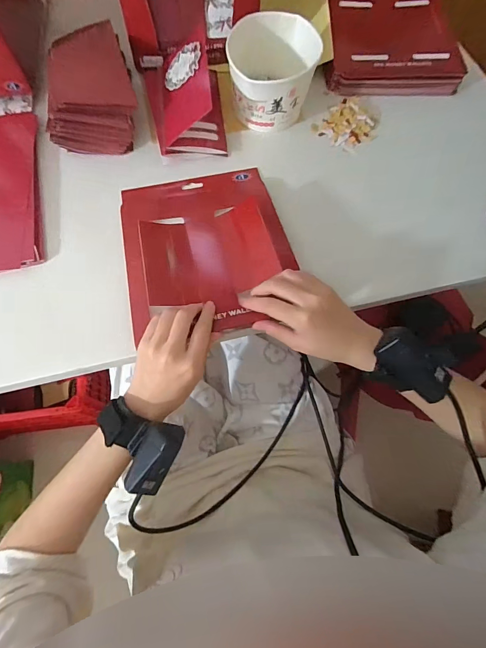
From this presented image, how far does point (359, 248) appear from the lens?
0.452 metres

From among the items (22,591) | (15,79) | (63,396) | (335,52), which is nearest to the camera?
(22,591)

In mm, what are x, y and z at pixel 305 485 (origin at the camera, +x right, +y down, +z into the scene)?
(80, 205, 444)

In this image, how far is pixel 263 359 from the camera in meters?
0.461

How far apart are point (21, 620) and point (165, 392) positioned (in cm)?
20.1

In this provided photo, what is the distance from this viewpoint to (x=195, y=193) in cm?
46.8

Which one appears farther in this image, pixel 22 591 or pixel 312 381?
pixel 312 381

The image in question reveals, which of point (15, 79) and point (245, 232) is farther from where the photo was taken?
point (15, 79)

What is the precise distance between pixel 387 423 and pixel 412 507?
185mm

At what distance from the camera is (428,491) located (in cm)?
69.2

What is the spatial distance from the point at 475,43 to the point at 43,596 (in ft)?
5.433

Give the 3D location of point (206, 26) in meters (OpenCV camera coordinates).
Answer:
(-0.060, -0.478, 0.538)

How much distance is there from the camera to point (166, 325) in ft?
1.127

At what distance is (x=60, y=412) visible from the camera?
644 millimetres

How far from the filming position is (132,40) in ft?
1.655

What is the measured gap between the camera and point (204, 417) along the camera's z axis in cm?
49.2

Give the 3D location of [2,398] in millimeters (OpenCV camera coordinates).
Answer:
(-504, 155, 719)

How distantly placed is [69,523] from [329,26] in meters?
0.771

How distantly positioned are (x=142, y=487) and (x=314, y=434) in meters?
0.242

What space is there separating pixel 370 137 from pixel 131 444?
1.743 feet

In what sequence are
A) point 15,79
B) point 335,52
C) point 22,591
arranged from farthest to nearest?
point 335,52 > point 15,79 > point 22,591

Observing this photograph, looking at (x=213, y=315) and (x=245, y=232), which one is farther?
(x=245, y=232)

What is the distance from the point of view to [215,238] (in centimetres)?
43.3
